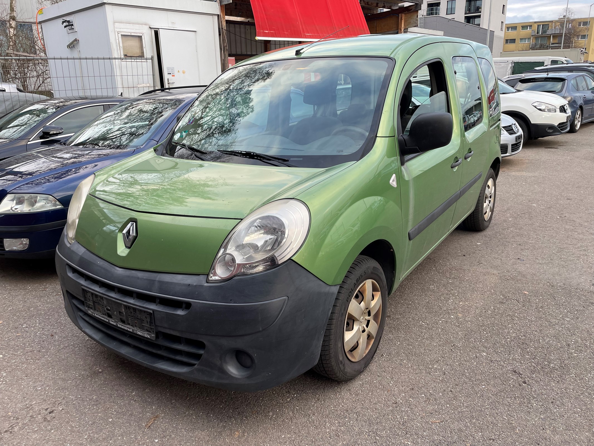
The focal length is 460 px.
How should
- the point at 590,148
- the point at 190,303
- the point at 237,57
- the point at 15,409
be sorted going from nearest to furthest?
the point at 190,303 < the point at 15,409 < the point at 590,148 < the point at 237,57

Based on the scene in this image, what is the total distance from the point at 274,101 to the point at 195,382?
182 centimetres

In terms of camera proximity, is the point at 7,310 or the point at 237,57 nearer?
the point at 7,310

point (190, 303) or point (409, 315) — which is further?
point (409, 315)

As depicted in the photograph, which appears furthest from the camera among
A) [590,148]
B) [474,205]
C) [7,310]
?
[590,148]

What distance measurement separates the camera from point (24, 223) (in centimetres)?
365

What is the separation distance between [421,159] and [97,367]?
7.75 feet

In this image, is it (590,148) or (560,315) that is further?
(590,148)

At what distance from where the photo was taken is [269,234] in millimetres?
2035

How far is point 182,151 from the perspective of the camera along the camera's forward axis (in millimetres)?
3016

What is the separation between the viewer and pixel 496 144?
465 cm

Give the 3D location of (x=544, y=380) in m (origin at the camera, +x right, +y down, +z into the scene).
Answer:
(1.37, 0.87, 2.56)

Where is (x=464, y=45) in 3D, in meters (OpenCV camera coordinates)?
(1.46, -1.55, 4.05)

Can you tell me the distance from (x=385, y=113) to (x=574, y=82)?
1226 cm

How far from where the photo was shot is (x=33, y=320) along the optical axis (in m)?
3.31

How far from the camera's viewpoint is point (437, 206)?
3.24m

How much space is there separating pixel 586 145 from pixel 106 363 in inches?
453

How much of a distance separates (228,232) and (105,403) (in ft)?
3.97

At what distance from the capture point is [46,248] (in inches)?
147

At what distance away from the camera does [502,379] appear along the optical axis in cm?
257

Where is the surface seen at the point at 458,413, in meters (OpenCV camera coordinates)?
(0.81, 0.96, 2.32)

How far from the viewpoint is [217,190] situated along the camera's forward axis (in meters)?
2.31

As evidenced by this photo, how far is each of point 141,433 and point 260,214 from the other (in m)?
1.21
